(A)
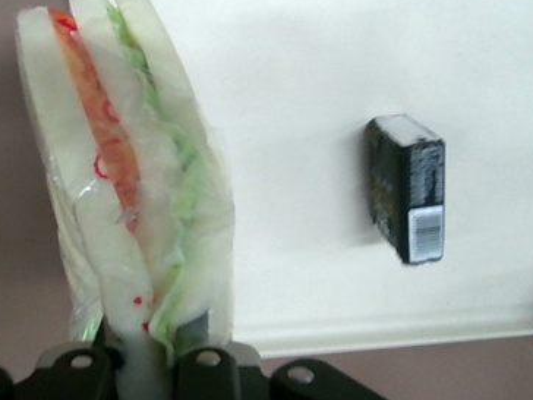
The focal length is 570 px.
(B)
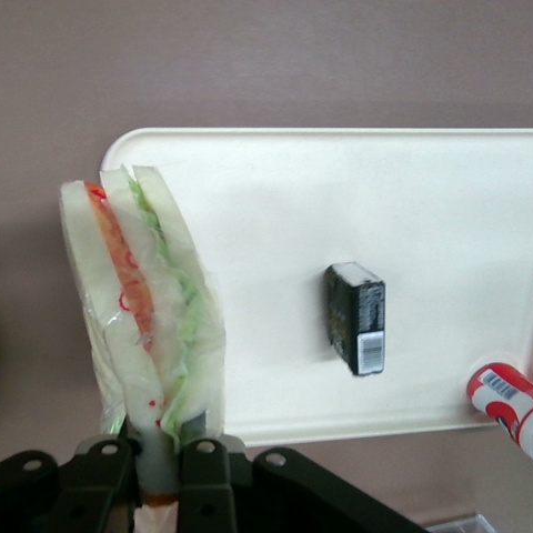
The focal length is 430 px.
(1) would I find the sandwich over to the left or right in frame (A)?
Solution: left
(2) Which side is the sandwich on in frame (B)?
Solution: left
